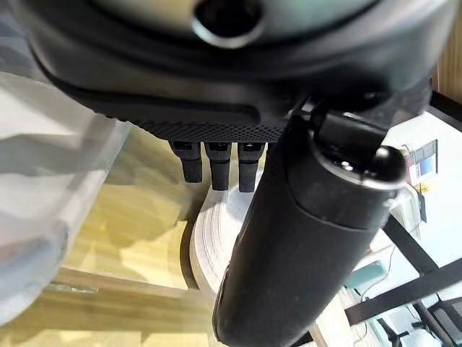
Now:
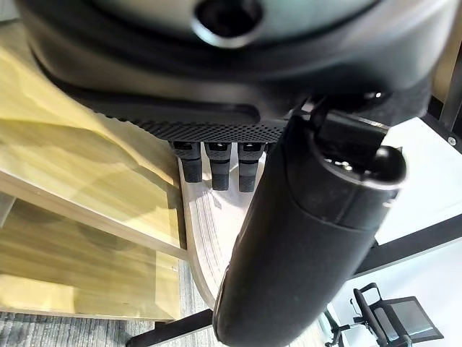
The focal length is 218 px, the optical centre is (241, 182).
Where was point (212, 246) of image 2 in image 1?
hidden
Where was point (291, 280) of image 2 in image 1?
on the gripper
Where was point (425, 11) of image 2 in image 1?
on the gripper
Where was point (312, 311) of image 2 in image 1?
on the gripper
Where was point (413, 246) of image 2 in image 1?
out of view
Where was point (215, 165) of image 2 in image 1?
on the gripper
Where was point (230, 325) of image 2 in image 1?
on the gripper
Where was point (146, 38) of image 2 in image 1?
on the gripper
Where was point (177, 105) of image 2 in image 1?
on the gripper
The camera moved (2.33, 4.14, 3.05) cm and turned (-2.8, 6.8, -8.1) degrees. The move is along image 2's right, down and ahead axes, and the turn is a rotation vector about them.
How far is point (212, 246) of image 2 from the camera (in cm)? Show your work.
In image 1: hidden, so can't triangulate
Depth ~ 17.9 cm
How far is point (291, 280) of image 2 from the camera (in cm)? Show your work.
In image 1: it moves with the camera, so can't triangulate
Depth ~ 6.0 cm
